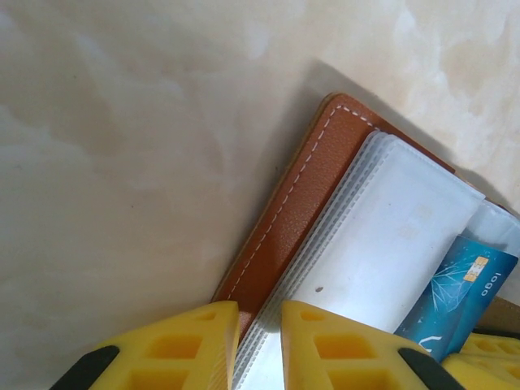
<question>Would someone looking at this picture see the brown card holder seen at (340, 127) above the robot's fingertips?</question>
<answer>Yes.</answer>
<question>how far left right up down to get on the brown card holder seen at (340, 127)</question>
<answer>Right by 0.021 metres, up by 0.052 metres.</answer>
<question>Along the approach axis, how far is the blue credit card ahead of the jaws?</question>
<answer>About 0.028 metres.</answer>
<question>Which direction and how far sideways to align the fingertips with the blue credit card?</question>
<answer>Right by 0.083 metres.</answer>
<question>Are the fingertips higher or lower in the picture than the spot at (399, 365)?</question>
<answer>Higher.</answer>
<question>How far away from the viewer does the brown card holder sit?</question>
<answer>About 0.080 metres.</answer>
